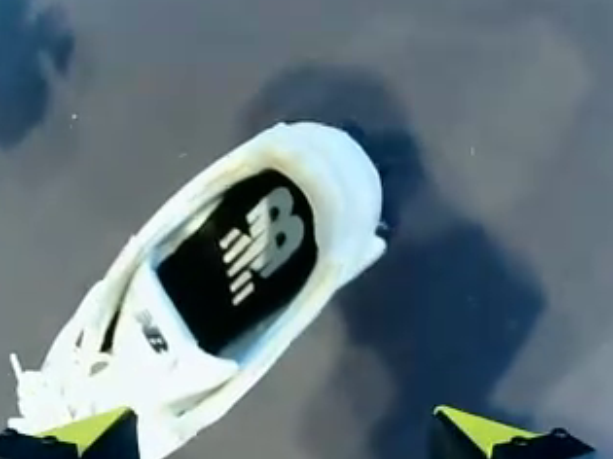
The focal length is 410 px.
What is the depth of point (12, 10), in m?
0.239
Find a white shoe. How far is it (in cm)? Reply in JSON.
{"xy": [232, 269], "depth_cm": 20.4}
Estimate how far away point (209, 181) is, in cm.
16.2
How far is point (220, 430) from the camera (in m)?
0.265
